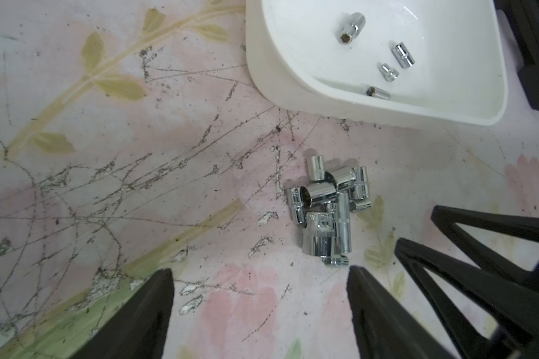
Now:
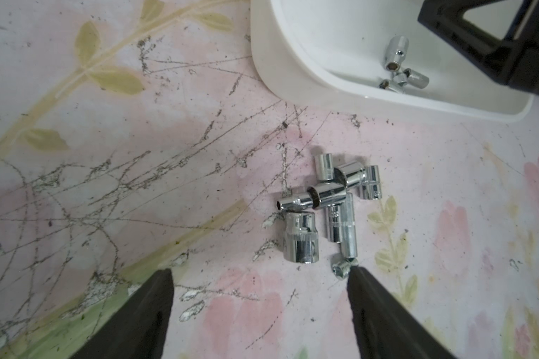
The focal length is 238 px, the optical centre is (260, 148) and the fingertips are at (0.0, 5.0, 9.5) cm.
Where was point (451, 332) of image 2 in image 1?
[437, 325]
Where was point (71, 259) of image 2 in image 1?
[76, 256]
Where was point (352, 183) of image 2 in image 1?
[342, 183]
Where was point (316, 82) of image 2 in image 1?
[305, 89]
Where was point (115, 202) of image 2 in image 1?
[118, 201]
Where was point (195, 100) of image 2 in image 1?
[194, 105]
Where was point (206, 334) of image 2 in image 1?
[204, 327]
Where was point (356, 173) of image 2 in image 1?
[346, 174]
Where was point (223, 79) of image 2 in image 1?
[220, 86]
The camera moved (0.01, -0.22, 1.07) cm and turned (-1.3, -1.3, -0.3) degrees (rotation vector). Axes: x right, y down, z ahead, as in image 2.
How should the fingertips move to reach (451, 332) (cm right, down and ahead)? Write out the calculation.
In image 1: (437, 325)
Lens distortion: small
Corrected for the turn = (437, 325) rotated by (1.3, 1.3, 0.3) degrees = (442, 321)
Parallax in y = 321 - 332 = -11 px
Pixels from centre = 321 - 148 = 173 px
Depth = (focal length * move down - pixels from centre * move ahead) / parallax = (238 * (-0.22) - 173 * 1.07) / (-11) = (-52.36 - 185.11) / (-11) = -237.47 / (-11) = 21.6 cm
Right of the camera: about 17.4 cm
Down from the camera: about 15.8 cm
From the fingertips = (right, down, depth) - fingertips = (17.4, 15.8, 21.6) - (0.0, 5.0, 9.5) = (17.4, 10.8, 12.1) cm
Between the fingers? no
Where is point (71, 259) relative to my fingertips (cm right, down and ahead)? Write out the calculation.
In image 1: (76, 256)
Lens distortion: small
Corrected for the turn = (76, 256) rotated by (1.3, 1.3, 0.3) degrees = (86, 247)
Parallax in x = 86 - 71 = 15 px
Pixels from centre = 86 - 260 = -174 px
Depth = (focal length * move right - pixels from centre * move ahead) / parallax = (238 * 0.01 - (-174) * 1.07) / 15 = (2.38 - (-186.18)) / 15 = 188.56 / 15 = 12.6 cm
Right of the camera: about -10.1 cm
Down from the camera: about 5.5 cm
From the fingertips = (right, down, depth) - fingertips = (-10.1, 5.5, 12.6) - (0.0, 5.0, 9.5) = (-10.1, 0.5, 3.1) cm
Between the fingers? no
